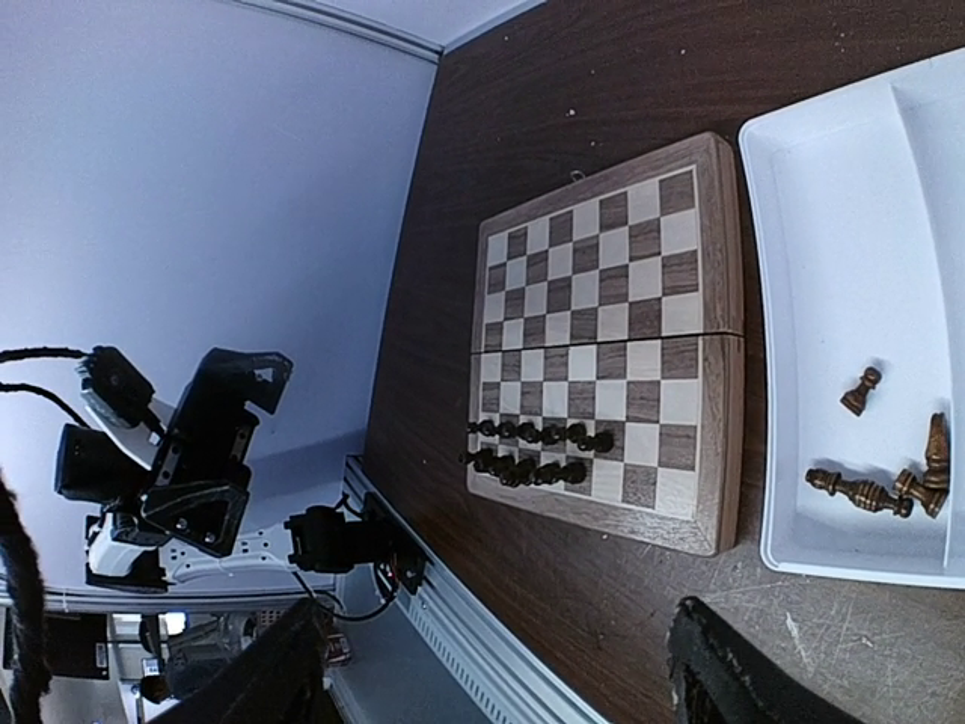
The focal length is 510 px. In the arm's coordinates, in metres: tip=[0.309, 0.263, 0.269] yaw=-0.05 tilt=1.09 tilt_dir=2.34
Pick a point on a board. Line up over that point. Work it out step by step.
Board: pixel (608, 325)
Spot straight below the gripper: (855, 507)
Error right in the picture ≈ -0.164 m
Error up in the picture ≈ 0.144 m
Picture right, in the arm's axes = (cos(yaw), sin(yaw)) = (cos(-0.05), sin(-0.05)) = (0.999, -0.050)
Picture up, in the arm's axes = (-sin(yaw), cos(yaw)) = (0.050, 0.999)
Move = error right × picture right + error up × picture up = -0.164 × (0.999, -0.050) + 0.144 × (0.050, 0.999) = (-0.157, 0.152) m
New position = tip + move = (0.309, 0.263) + (-0.157, 0.152) = (0.152, 0.415) m
Length of the move = √((-0.157)² + 0.152²) = 0.219 m
Lined up before the move (within 0.02 m)? 0.219 ≥ 0.02, so no
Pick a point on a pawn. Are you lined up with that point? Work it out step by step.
Pawn: pixel (855, 398)
Spot straight below the gripper: (855, 507)
Error right in the picture ≈ 0.008 m
Error up in the picture ≈ 0.060 m
Picture right, in the arm's axes = (cos(yaw), sin(yaw)) = (cos(-0.05), sin(-0.05)) = (0.999, -0.050)
Picture up, in the arm's axes = (-sin(yaw), cos(yaw)) = (0.050, 0.999)
Move = error right × picture right + error up × picture up = 0.008 × (0.999, -0.050) + 0.060 × (0.050, 0.999) = (0.011, 0.060) m
New position = tip + move = (0.309, 0.263) + (0.011, 0.060) = (0.320, 0.323) m
Length of the move = √(0.011² + 0.060²) = 0.061 m
Lined up (within 0.02 m)? 0.061 ≥ 0.02, so no
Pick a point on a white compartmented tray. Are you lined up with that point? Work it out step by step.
White compartmented tray: pixel (855, 169)
Spot straight below the gripper: (855, 507)
Error right in the picture ≈ 0.040 m
Error up in the picture ≈ 0.197 m
Picture right, in the arm's axes = (cos(yaw), sin(yaw)) = (cos(-0.05), sin(-0.05)) = (0.999, -0.050)
Picture up, in the arm's axes = (-sin(yaw), cos(yaw)) = (0.050, 0.999)
Move = error right × picture right + error up × picture up = 0.040 × (0.999, -0.050) + 0.197 × (0.050, 0.999) = (0.050, 0.195) m
New position = tip + move = (0.309, 0.263) + (0.050, 0.195) = (0.359, 0.458) m
Length of the move = √(0.050² + 0.195²) = 0.201 m
Lined up (within 0.02 m)? 0.201 ≥ 0.02, so no
